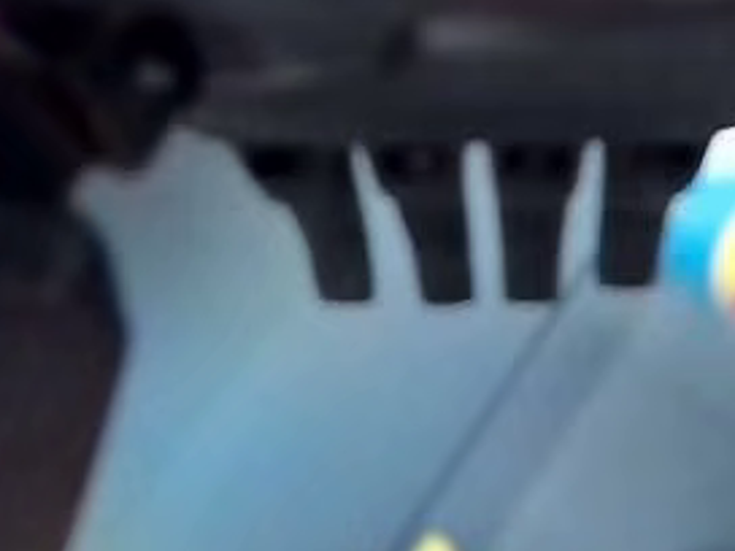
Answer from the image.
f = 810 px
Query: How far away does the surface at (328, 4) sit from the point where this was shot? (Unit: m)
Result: 0.061 meters.
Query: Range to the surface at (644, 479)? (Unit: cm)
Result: 33.7 centimeters.
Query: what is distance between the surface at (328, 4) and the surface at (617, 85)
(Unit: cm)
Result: 2.5 centimeters.
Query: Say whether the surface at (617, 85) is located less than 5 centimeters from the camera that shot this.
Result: No.
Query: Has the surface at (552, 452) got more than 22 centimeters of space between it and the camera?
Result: Yes.
